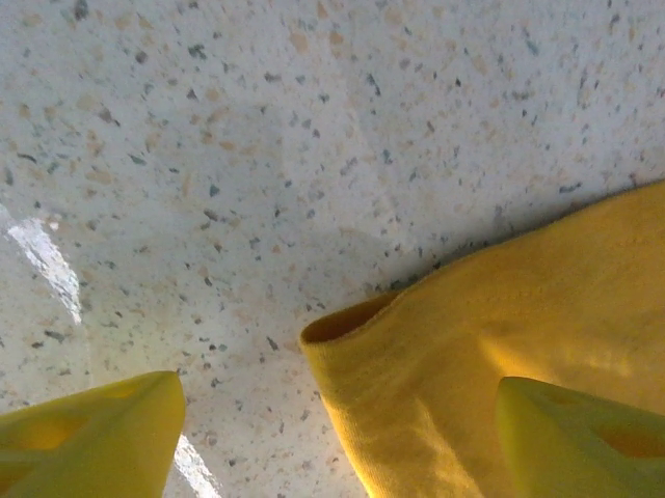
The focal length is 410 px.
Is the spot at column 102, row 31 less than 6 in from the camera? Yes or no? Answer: yes
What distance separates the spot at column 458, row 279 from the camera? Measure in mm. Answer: 110
